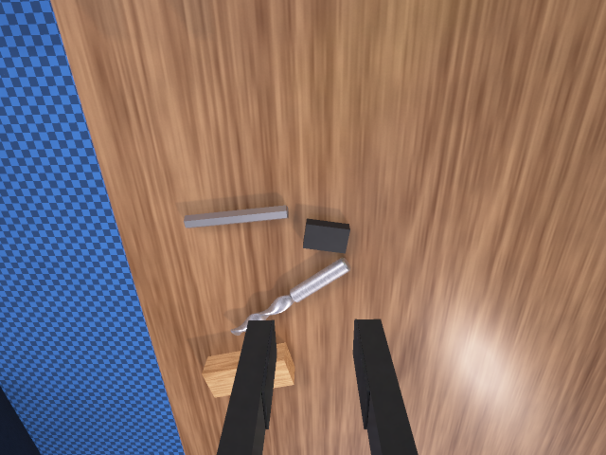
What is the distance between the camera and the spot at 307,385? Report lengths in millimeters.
310 mm or so.

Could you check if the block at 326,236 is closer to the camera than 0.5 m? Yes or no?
yes

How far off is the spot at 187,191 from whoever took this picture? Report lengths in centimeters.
That's 23.2 cm.

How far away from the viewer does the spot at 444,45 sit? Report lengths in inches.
The camera is 7.5 in from the spot at 444,45.

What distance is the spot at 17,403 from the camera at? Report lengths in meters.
It's about 1.619 m away.

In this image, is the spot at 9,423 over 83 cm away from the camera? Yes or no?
yes

